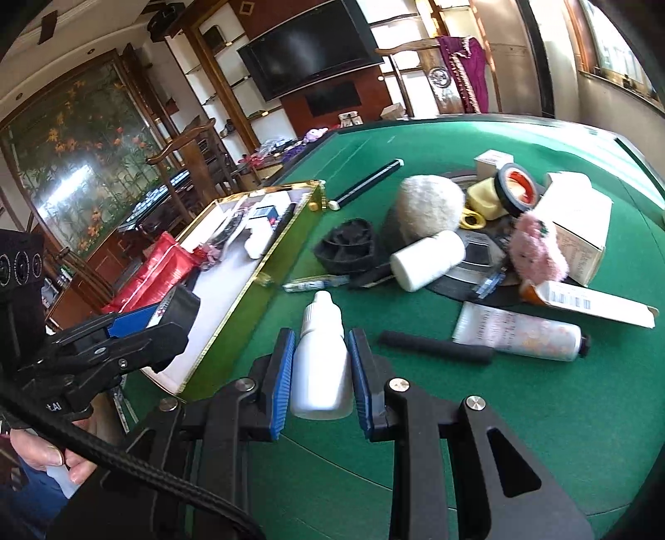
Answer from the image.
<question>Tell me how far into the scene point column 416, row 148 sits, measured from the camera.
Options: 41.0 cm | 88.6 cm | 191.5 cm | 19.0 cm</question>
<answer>41.0 cm</answer>
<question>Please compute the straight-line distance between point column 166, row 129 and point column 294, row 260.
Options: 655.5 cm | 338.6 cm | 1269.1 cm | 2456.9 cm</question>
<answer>338.6 cm</answer>
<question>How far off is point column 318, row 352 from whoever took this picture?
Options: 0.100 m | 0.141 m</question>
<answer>0.100 m</answer>
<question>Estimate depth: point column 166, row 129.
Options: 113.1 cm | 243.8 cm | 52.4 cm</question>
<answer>243.8 cm</answer>
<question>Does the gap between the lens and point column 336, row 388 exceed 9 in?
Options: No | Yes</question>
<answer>No</answer>
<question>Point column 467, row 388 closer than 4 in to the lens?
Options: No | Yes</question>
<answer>No</answer>
